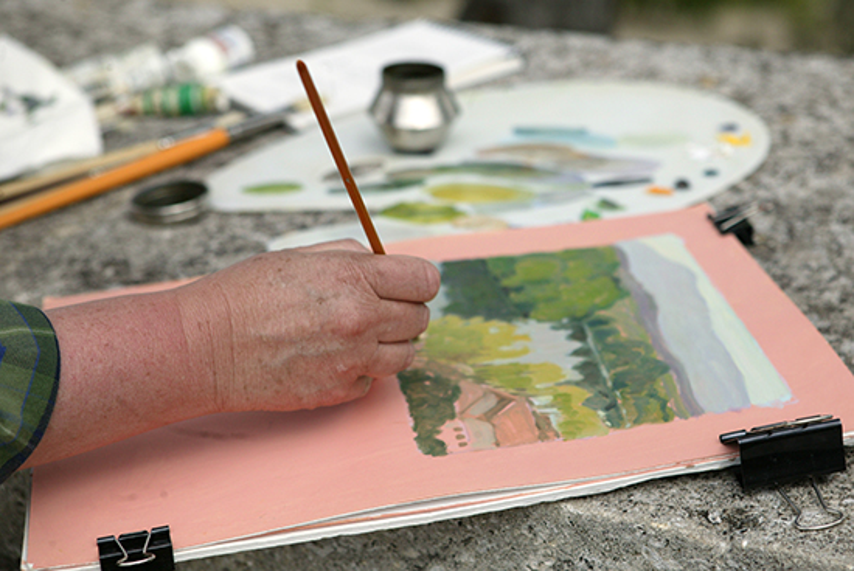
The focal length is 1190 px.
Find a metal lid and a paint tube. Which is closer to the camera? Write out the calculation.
Metal lid: pixel (170, 202), depth ≈ 74.5 cm
Paint tube: pixel (162, 64), depth ≈ 90.3 cm
Depths: 74.5 < 90.3
Closer: metal lid
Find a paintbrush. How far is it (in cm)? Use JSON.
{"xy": [339, 159], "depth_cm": 54.7}
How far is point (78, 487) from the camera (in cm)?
54.2
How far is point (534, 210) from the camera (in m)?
0.707
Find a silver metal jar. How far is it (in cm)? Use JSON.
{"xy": [413, 107], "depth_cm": 76.4}
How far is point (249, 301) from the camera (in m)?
0.545
